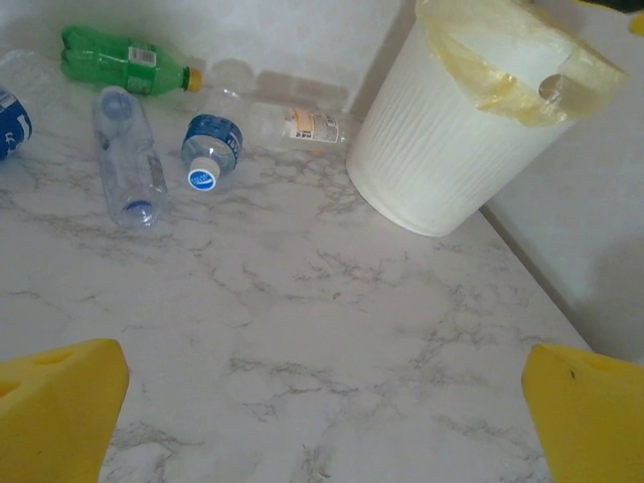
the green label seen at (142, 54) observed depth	0.479 m
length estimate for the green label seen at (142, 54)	0.059 m
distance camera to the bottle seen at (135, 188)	0.350 m
